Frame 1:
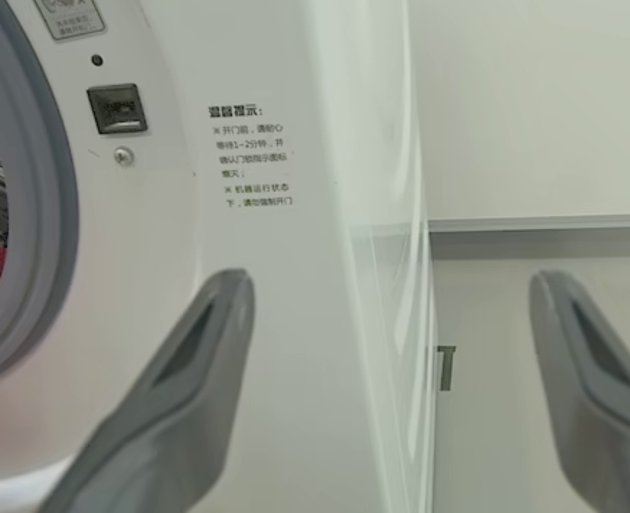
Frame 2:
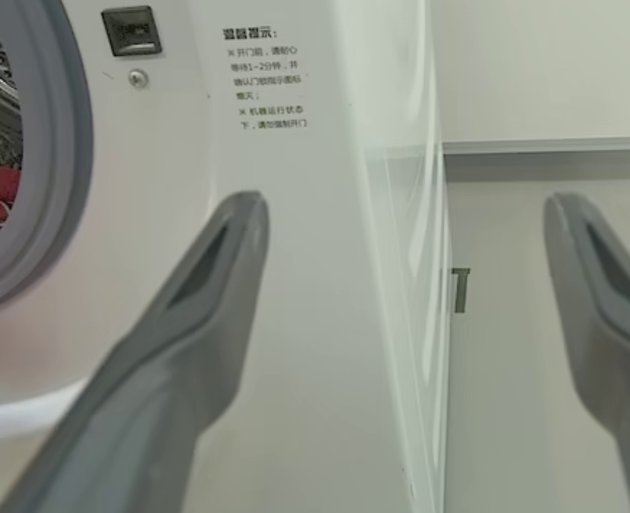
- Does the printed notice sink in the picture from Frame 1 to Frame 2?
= no
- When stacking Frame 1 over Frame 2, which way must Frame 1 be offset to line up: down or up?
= up
